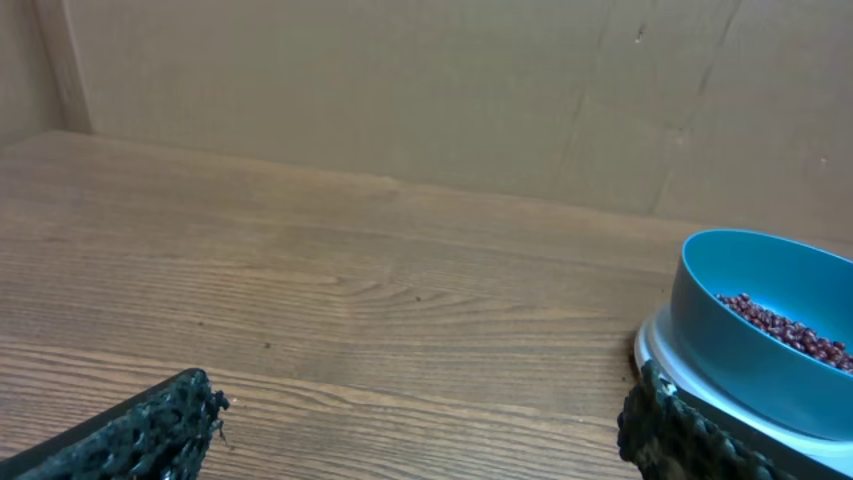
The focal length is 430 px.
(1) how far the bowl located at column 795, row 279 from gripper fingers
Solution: 39 centimeters
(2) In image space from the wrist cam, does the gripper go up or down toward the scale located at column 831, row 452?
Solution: Down
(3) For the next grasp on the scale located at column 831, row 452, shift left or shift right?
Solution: Right
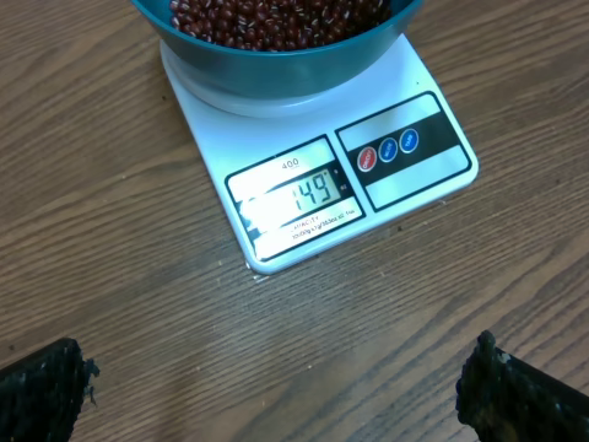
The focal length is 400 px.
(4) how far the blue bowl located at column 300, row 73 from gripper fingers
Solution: 13 centimeters
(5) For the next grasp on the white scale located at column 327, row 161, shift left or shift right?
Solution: Right
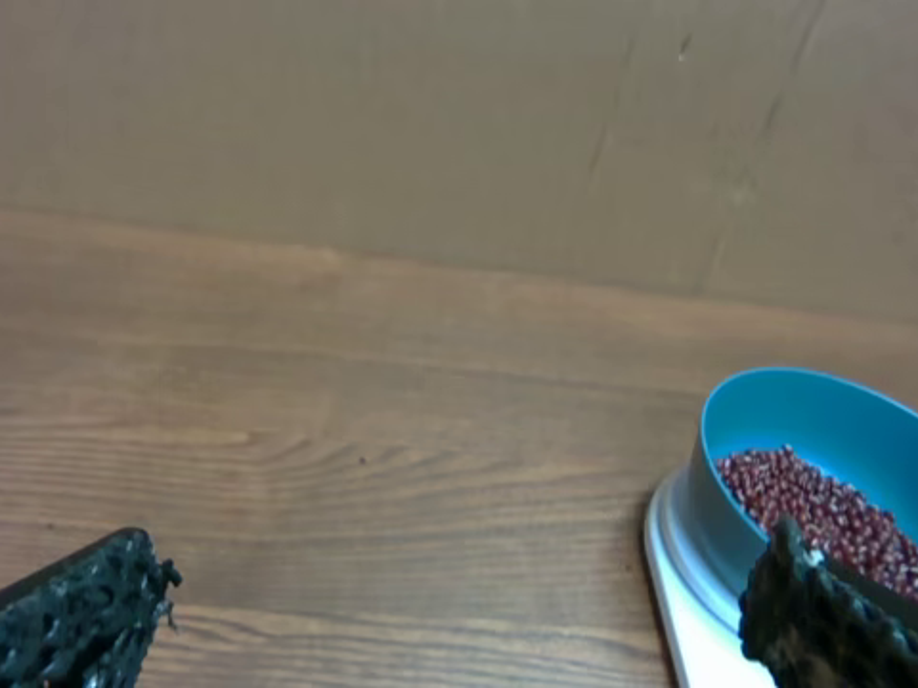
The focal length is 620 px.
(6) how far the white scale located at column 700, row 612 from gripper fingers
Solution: 28 centimeters
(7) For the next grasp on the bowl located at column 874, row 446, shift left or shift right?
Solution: Right
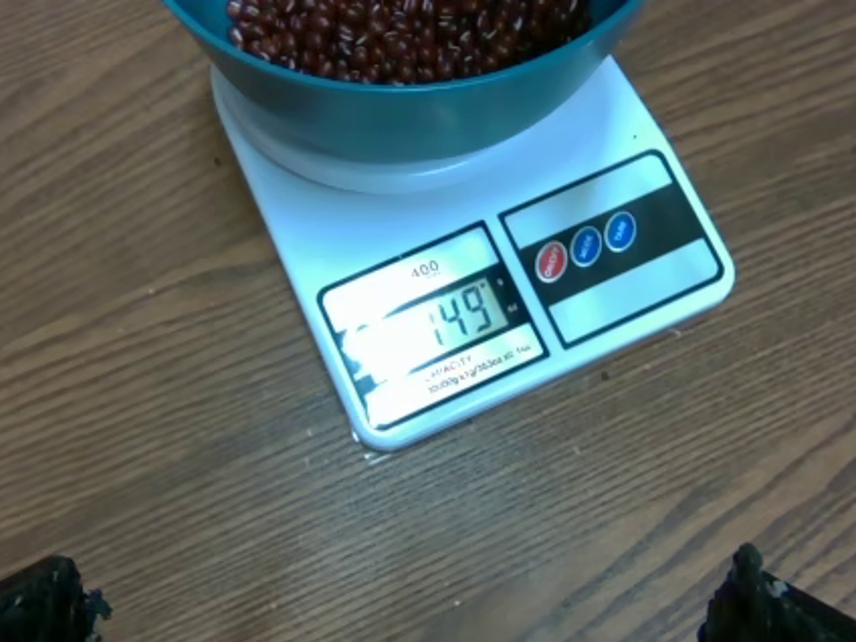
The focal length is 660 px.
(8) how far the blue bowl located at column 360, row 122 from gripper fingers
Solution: 13 centimeters
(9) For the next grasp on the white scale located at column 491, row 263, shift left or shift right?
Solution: Right
